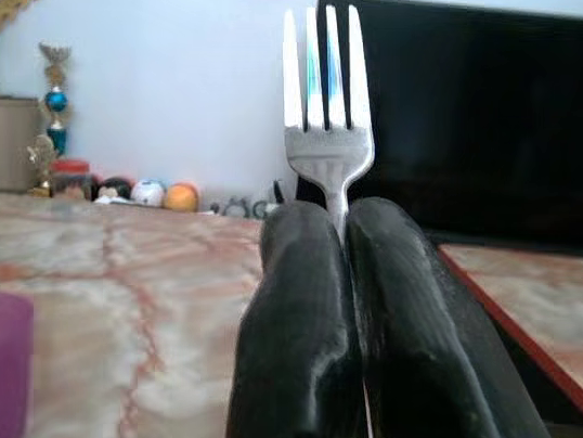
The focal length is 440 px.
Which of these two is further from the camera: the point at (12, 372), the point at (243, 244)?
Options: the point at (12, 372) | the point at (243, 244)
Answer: the point at (243, 244)
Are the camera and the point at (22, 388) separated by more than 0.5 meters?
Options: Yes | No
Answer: No
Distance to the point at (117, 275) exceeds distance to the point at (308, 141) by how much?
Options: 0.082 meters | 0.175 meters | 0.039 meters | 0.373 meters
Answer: 0.373 meters
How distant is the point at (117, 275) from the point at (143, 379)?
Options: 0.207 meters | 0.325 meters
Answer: 0.207 meters
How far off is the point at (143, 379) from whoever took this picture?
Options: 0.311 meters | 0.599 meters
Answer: 0.311 meters
